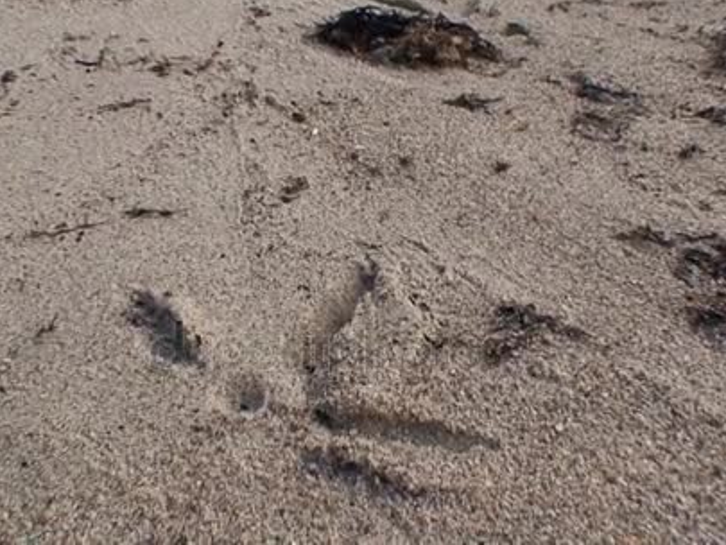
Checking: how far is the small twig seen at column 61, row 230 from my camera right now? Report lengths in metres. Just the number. 0.624
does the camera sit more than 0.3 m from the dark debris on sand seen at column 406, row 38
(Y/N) Y
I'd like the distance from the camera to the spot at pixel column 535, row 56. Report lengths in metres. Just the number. 0.790
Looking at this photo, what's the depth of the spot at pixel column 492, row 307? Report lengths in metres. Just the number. 0.561
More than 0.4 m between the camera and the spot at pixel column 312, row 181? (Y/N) Y
